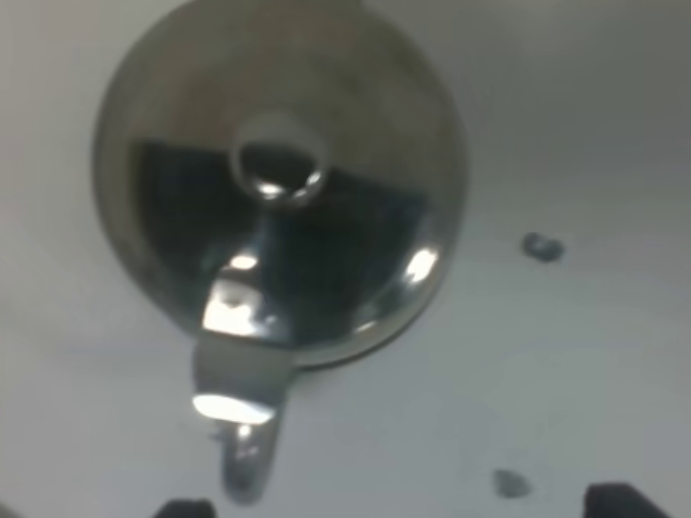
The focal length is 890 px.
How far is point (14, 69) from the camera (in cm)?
26.2
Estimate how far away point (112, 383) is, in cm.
26.1
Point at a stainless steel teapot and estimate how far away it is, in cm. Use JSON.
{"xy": [283, 148], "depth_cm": 16.3}
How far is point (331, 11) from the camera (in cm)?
17.5
